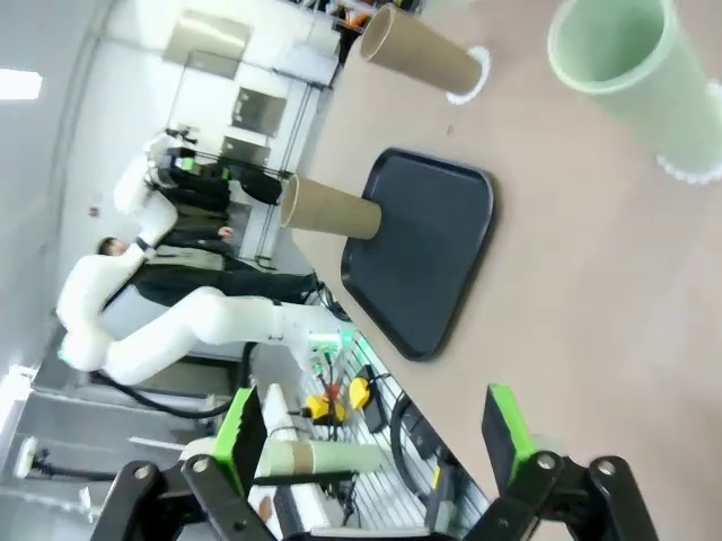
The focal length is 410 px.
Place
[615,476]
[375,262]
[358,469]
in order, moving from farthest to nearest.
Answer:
1. [358,469]
2. [375,262]
3. [615,476]

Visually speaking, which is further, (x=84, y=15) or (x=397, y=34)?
(x=84, y=15)

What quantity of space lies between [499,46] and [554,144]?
200 mm

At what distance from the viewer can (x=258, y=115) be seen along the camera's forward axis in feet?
12.791

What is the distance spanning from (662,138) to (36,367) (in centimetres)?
479.8

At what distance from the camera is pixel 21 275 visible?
273.7 centimetres

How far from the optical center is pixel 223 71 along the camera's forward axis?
3570mm

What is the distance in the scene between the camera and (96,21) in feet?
8.751

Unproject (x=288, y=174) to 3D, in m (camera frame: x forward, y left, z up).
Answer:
(4.255, 0.801, 1.217)

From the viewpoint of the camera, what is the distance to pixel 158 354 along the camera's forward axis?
2.837 ft

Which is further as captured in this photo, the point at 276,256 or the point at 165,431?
the point at 276,256

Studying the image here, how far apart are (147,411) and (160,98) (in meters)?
3.019

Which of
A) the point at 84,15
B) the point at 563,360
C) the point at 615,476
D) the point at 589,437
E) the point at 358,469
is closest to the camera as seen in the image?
the point at 615,476

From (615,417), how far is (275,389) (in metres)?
1.165

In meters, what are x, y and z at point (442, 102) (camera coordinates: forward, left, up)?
(0.574, -0.122, 0.283)

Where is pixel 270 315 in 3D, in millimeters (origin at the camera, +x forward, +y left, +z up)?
(976, 224, -68)

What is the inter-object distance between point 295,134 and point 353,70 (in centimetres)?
344.2

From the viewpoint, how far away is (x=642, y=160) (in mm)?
289

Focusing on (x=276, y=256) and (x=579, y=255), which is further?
(x=276, y=256)

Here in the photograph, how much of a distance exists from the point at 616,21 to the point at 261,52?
425.4 cm

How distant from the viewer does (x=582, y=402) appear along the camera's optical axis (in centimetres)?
31.4

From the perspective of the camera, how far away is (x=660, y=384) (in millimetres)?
252

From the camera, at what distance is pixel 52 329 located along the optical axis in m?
3.786
